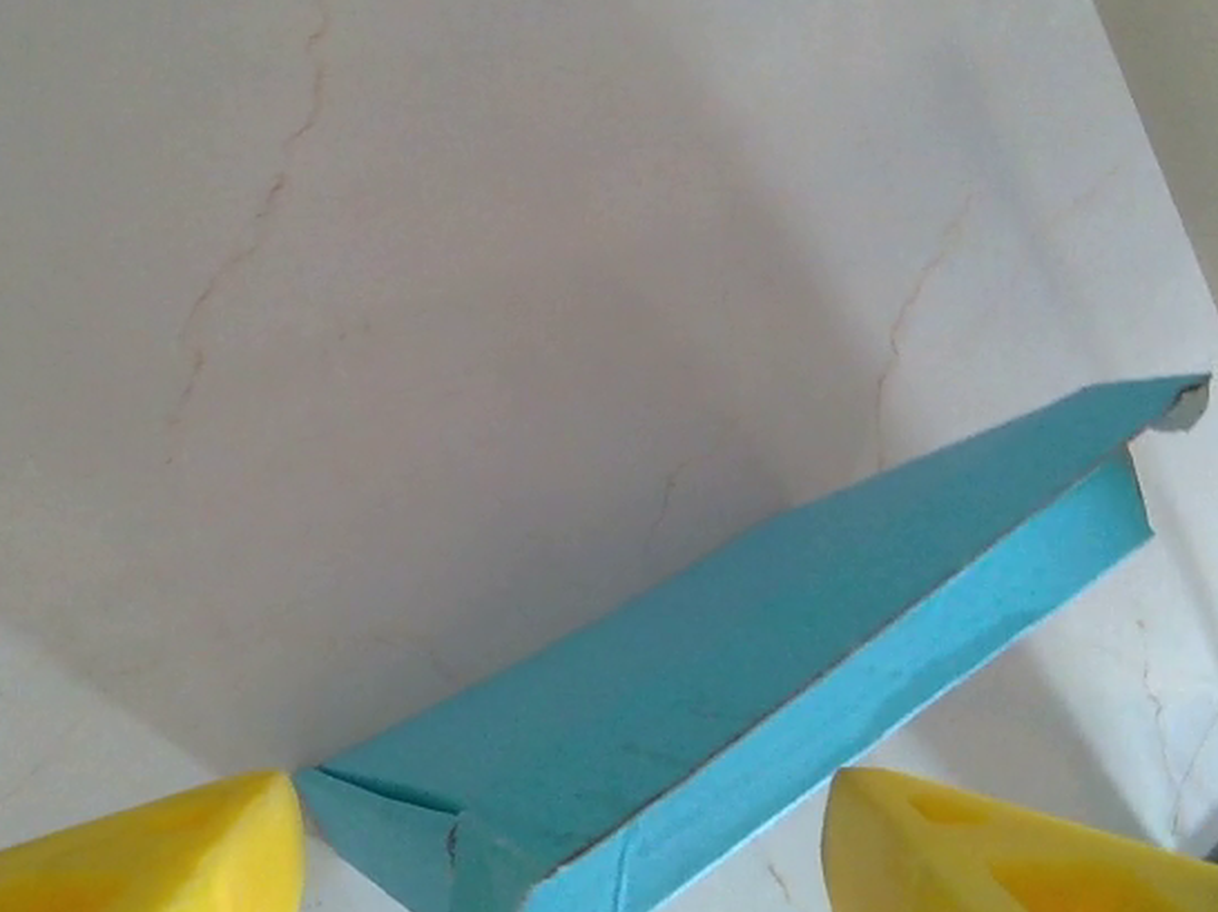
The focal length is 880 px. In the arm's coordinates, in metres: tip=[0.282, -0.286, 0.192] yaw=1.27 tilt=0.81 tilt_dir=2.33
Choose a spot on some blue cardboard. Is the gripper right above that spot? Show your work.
Blue cardboard: pixel (558, 797)
Where the gripper would land: (277, 749)
Gap right in the picture ~ 0.018 m
Gap up in the picture ~ -0.003 m
Picture right, in the arm's axes = (cos(yaw), sin(yaw)) = (cos(1.27), sin(1.27)) = (0.296, 0.955)
Picture up, in the arm's axes = (-sin(yaw), cos(yaw)) = (-0.955, 0.296)
Move = gap right * picture right + gap up * picture up = 0.018 * (0.296, 0.955) + (-0.003) * (-0.955, 0.296) = (0.008, 0.016) m
New position = tip + move = (0.282, -0.286) + (0.008, 0.016) = (0.290, -0.270) m
Distance to move = sqrt(0.008**2 + 0.016**2) = 0.018 m
Lined up (within 0.02 m)? 0.018 < 0.02, so yes
